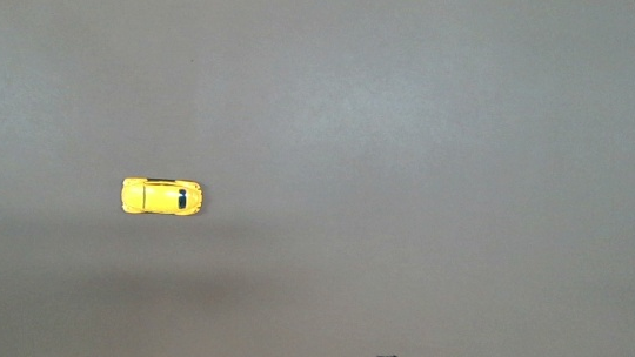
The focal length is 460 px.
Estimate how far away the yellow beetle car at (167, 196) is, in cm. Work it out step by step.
Physical size ≈ 10.3 cm
Endpoints: (121, 194), (201, 198)
Apparent size = √((201 − 121)² + (198 − 194)²) = 80 px
Depth = focal length × physical size ÷ apparent size = 460 × 10.3 ÷ 80 = 59.2 cm
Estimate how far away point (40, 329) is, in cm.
63.9
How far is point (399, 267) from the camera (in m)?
0.616
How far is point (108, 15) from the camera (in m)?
0.599
